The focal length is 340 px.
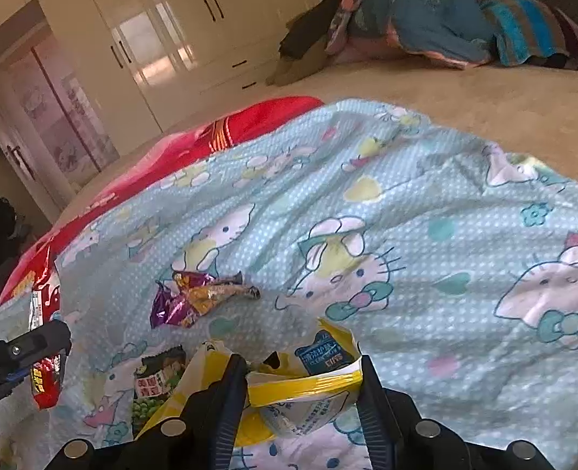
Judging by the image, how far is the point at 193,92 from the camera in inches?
96.77

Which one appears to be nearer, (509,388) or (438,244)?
(509,388)

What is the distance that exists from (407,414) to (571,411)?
0.389 feet

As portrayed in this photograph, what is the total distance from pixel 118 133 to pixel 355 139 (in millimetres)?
2530

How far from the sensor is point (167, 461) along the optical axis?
0.192 feet

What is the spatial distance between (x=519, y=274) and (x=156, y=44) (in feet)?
9.149

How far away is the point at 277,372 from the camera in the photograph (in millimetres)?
107

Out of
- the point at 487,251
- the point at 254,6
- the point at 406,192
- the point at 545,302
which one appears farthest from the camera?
the point at 254,6

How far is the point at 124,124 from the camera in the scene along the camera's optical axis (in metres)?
2.359

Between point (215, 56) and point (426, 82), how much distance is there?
217.0 cm

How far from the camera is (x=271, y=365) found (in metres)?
0.112

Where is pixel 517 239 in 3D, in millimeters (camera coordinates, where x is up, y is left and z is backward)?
(3, -167, -203)

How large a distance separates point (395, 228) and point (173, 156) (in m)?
0.708

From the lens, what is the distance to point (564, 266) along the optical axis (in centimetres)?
16.9

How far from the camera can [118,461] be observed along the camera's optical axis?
2.33 inches

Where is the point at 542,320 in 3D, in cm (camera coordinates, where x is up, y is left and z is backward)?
(-4.6, -15.5, -15.5)

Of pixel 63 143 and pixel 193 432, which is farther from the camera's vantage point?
pixel 63 143

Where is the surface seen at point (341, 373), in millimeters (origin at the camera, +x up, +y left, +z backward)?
(-42, -16, -94)

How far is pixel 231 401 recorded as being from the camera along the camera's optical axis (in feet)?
0.286

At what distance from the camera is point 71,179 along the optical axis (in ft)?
10.075

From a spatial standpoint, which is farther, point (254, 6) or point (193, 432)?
point (254, 6)

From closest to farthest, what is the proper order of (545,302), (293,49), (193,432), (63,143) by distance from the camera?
(193,432)
(545,302)
(293,49)
(63,143)

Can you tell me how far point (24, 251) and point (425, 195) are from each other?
230.2 centimetres
